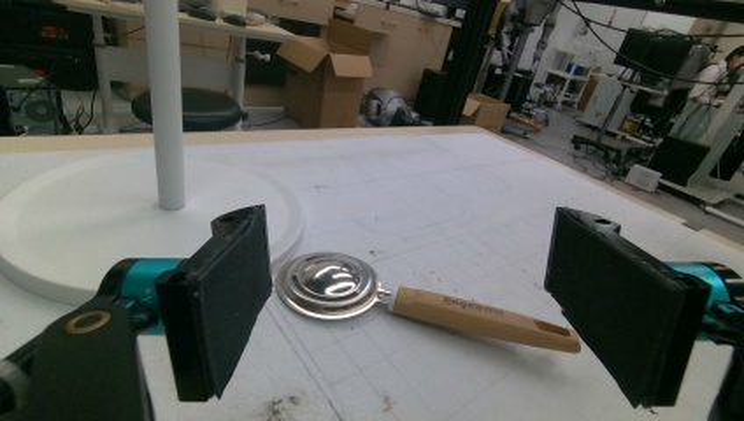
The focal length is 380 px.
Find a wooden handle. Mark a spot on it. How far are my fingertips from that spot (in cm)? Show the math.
Where the fingertips would meet: pixel (404, 235), depth ≈ 11.4 cm
Wooden handle: pixel (458, 314), depth ≈ 24.9 cm
Ahead = object depth - fingertip depth = 24.9 - 11.4 = 13.5 cm
Right of the fingertips ≈ 4.7 cm
Down from the fingertips ≈ 6.1 cm
Total distance = √(ahead² + right² + down²) = √(13.5² + 4.7² + 6.1²) = 15.5 cm
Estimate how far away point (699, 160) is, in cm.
286.2
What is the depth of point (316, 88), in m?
2.322
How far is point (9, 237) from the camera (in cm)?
23.5
